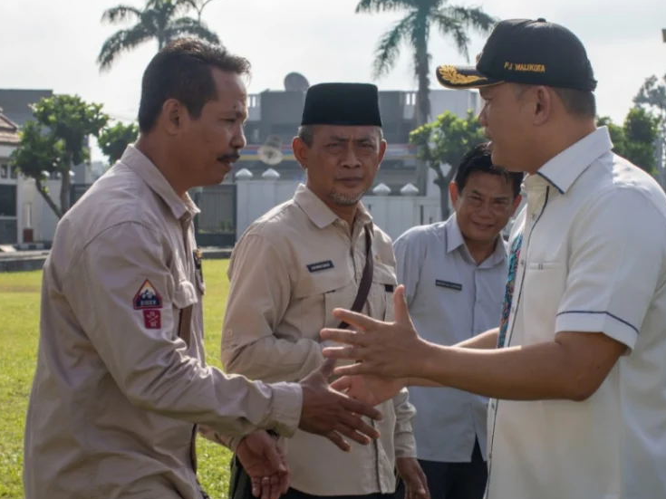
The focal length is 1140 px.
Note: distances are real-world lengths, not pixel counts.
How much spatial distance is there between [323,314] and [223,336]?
38 cm

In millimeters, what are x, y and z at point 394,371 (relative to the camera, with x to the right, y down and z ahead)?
(150, 297, 2766)

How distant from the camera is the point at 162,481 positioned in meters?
3.19

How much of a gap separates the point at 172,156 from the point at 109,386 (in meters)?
0.75

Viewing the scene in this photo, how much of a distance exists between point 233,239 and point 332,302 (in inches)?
1950

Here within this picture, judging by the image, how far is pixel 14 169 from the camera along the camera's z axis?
52.3 metres

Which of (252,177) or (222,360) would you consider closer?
(222,360)

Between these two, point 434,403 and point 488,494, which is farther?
point 434,403

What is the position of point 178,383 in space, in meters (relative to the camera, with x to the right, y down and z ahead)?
(-0.42, 0.36, 3.07)

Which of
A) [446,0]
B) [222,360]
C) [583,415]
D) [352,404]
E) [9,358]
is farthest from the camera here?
[446,0]

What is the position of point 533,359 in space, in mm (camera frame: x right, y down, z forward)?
(467, 256, 2661)

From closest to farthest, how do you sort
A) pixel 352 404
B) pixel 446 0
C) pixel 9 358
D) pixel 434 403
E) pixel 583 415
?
pixel 583 415 < pixel 352 404 < pixel 434 403 < pixel 9 358 < pixel 446 0

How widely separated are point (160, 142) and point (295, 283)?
0.85m

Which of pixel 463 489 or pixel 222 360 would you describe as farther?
pixel 463 489

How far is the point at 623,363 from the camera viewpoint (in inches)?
110

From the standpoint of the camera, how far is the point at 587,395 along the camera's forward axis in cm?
267

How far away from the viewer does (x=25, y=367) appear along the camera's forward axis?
12948 mm

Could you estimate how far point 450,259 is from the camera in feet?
17.7

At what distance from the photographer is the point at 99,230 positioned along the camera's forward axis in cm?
309

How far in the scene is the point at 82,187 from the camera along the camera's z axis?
6284cm

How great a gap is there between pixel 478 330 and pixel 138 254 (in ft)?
8.32

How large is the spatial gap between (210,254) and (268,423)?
128ft

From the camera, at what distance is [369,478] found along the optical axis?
158 inches
